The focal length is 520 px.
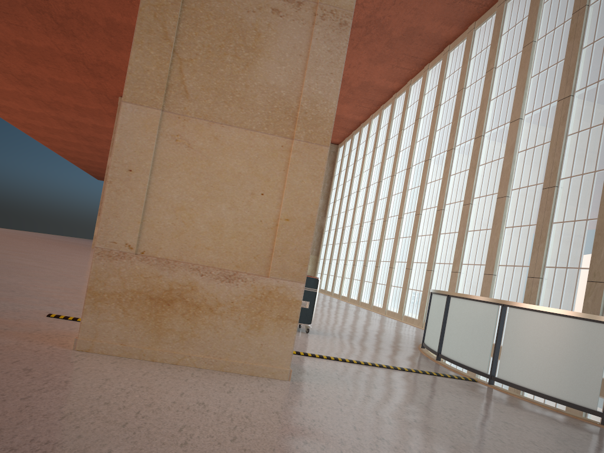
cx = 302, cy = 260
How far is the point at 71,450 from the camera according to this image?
3.91 m

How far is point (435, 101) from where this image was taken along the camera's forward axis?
3354cm

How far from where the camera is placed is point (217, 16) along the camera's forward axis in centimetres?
753

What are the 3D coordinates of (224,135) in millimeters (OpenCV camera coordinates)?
(-1123, -1815, 7559)

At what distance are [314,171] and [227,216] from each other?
1452mm

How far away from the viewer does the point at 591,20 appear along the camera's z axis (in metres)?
19.5

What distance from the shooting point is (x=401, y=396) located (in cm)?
805

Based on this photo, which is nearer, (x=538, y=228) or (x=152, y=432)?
(x=152, y=432)

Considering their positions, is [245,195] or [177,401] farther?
[245,195]

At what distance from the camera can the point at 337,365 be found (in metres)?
9.82

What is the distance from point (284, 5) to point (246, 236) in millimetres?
3452

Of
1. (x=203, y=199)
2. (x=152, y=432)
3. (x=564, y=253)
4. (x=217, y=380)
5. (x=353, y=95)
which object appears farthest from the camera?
(x=353, y=95)

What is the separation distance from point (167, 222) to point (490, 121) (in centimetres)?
2265

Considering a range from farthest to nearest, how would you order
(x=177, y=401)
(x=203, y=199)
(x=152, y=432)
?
(x=203, y=199), (x=177, y=401), (x=152, y=432)

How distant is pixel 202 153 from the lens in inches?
296

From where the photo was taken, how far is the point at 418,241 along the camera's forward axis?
32522 millimetres

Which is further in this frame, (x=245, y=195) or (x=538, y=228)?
(x=538, y=228)

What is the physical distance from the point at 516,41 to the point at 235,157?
2244 cm

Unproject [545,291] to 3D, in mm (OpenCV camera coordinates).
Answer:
(9029, 1146, 19323)

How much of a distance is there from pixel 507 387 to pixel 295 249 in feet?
52.9

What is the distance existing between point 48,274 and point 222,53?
1305 centimetres

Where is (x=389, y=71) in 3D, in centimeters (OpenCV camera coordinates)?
(644, -1404, 3865)

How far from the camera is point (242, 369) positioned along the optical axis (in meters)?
7.57
